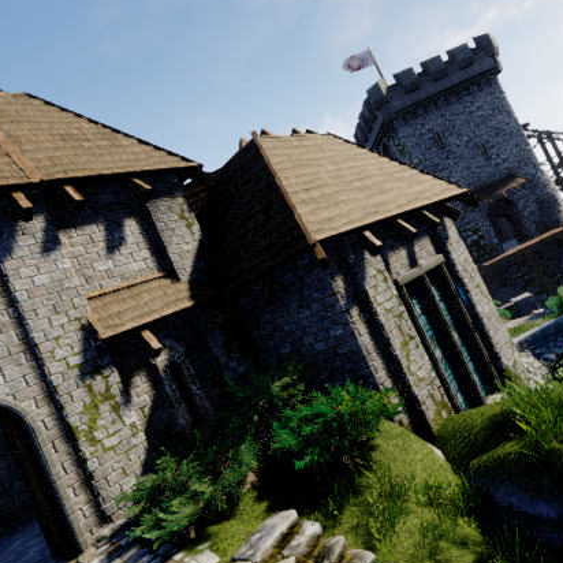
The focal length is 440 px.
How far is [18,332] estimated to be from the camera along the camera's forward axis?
24.7 ft

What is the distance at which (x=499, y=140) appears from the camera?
35.0 meters

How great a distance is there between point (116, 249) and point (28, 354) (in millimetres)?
2535

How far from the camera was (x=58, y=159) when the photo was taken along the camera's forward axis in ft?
28.8

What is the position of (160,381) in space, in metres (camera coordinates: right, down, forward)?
(-2.26, 1.90, 8.64)

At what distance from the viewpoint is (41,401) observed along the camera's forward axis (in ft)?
24.3

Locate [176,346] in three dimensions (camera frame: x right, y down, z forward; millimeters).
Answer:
(-2050, 1284, 9038)

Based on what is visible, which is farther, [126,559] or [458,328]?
[458,328]

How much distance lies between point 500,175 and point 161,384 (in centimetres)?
3521

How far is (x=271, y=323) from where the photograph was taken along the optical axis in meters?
9.61

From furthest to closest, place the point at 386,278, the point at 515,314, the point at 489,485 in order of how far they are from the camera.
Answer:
the point at 515,314, the point at 386,278, the point at 489,485

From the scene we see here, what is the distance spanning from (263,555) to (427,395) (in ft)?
14.7

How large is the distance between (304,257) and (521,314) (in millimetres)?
19431

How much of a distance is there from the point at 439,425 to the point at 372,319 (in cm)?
244

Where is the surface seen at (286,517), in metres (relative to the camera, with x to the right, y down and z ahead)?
(0.09, 3.06, 5.83)

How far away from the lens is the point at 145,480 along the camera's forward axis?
265 inches

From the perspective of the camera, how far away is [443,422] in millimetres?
8442

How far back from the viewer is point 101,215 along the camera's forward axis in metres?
9.10

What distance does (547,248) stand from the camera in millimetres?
34232

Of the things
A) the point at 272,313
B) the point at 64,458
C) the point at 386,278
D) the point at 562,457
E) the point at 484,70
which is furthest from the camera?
the point at 484,70

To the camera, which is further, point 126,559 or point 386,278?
point 386,278

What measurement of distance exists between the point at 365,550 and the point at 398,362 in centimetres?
343

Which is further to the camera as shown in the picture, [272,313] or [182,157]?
[182,157]
